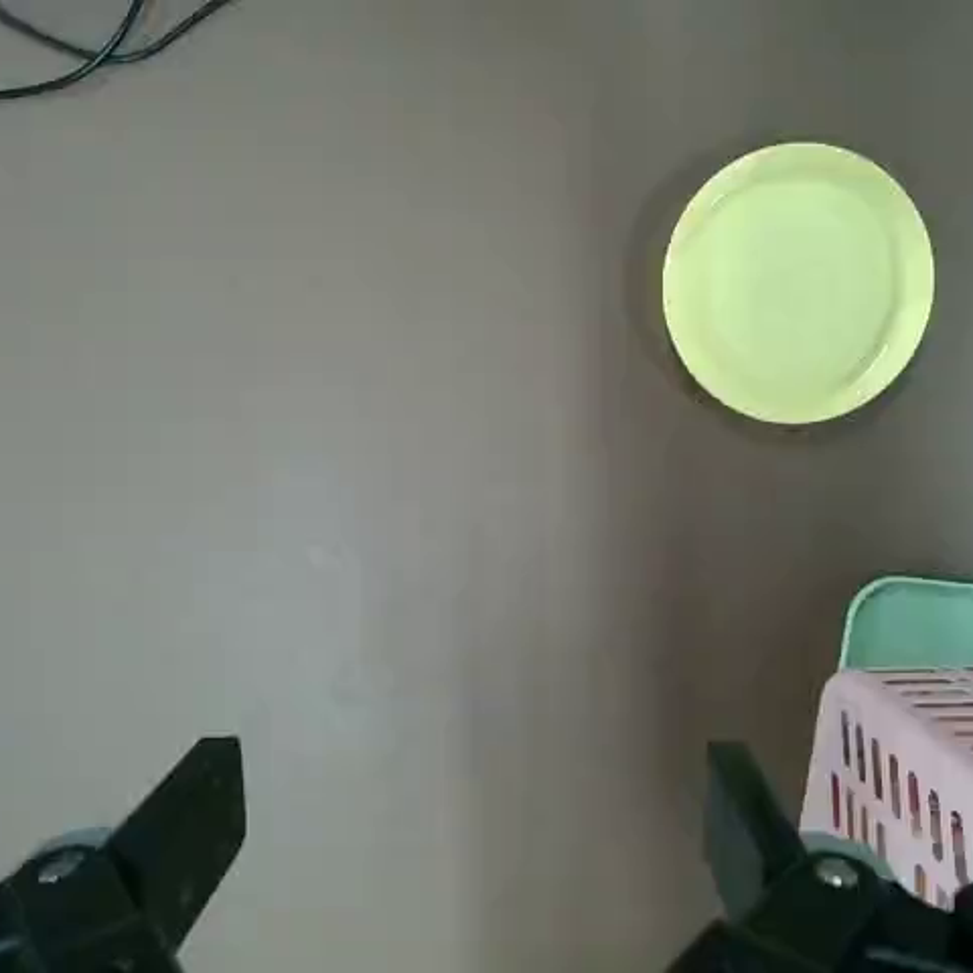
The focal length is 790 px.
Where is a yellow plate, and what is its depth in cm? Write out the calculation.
Location: (797, 278)
Endpoints: (798, 144), (798, 422)
Size in the image = 422 − 144 = 278 px
True size ≈ 18.5 cm
Depth = focal length × true size / size in the image = 790 × 18.5 / 278 = 52.6 cm
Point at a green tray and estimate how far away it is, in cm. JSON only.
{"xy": [911, 623], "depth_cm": 57.4}
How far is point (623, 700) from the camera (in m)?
0.58
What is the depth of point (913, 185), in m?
0.54
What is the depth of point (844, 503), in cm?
56.7
